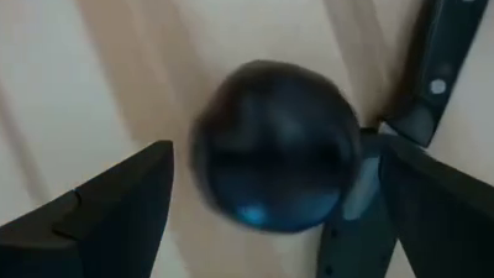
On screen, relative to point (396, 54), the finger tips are lower.
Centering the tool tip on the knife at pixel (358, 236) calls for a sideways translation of 3.3 cm right.
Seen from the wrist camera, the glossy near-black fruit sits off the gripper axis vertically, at 0.6 cm up.
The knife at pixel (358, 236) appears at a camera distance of 14.9 cm.
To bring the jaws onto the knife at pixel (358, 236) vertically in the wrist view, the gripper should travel 4.8 cm down.
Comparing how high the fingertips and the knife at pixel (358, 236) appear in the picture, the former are higher.
